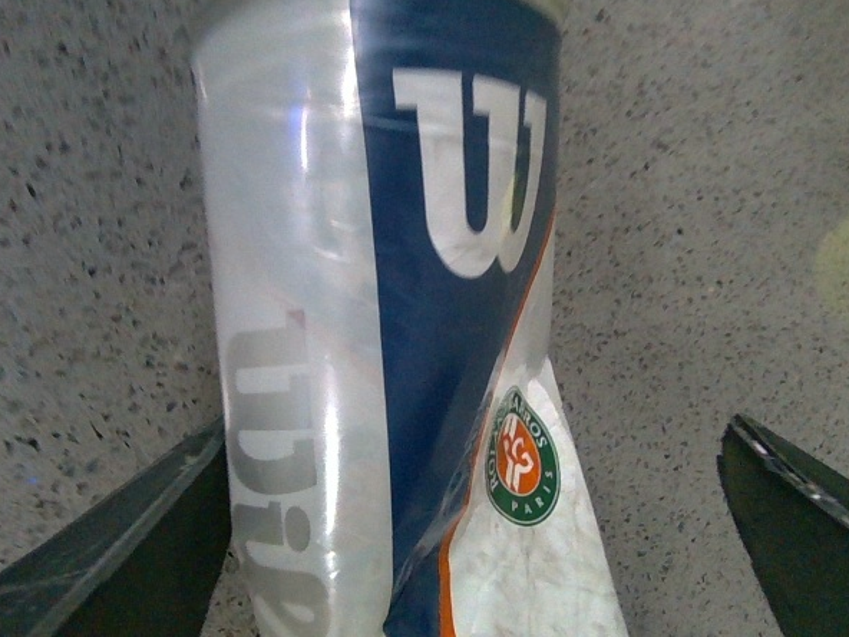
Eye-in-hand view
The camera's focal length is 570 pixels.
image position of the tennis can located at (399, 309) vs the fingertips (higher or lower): Higher
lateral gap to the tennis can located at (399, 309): Left 1.1 centimetres
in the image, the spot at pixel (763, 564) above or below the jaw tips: Below
